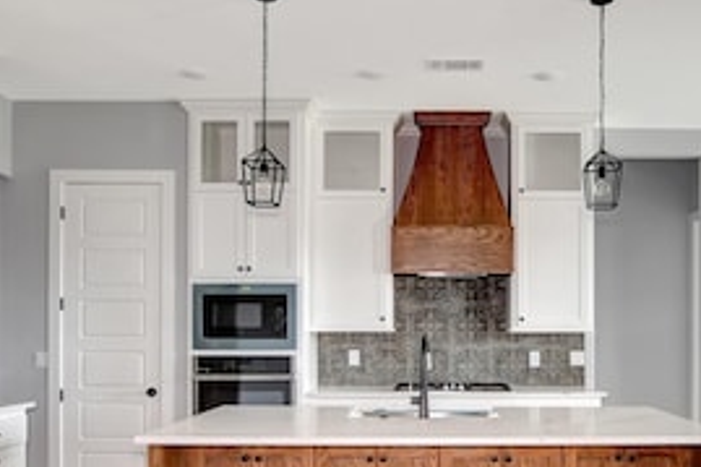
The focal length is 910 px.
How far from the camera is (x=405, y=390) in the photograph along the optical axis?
19.8 feet

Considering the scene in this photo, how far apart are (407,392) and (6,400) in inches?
100

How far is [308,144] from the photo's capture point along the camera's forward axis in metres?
6.19

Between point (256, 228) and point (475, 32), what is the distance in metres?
2.07

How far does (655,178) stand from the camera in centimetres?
722

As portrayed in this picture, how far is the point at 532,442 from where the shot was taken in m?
3.28

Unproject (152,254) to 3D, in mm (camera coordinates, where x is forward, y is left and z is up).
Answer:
(6058, 1257, -151)

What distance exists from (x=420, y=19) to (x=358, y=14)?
303 mm

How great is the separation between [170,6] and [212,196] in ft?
5.84

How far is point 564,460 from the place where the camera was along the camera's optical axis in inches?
137

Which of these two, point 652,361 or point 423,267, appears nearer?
point 423,267

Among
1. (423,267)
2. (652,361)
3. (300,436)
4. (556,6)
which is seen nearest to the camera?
(300,436)

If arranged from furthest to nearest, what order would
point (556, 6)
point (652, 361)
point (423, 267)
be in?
point (652, 361) → point (423, 267) → point (556, 6)

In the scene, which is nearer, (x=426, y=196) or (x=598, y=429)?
(x=598, y=429)

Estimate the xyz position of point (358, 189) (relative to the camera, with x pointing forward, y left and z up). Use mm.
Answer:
(6265, -71, 290)

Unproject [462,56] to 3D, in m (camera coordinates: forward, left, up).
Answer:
(5.00, -0.62, 0.95)

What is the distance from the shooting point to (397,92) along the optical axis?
19.0 ft

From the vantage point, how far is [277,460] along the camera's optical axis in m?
3.60

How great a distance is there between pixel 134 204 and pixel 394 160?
5.88 feet

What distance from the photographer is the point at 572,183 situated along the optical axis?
20.2 ft

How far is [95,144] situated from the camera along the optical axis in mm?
6210

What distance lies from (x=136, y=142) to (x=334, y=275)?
154cm

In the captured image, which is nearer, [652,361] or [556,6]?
[556,6]
